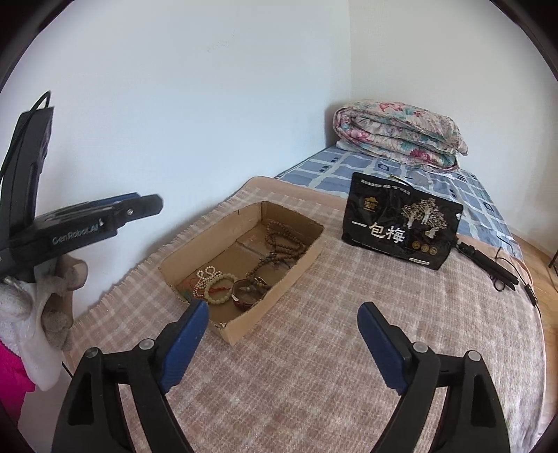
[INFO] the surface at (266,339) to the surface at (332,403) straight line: 13 cm
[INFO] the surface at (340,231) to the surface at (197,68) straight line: 51 cm
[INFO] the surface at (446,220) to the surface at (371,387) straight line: 32 cm
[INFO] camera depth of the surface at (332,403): 20 cm
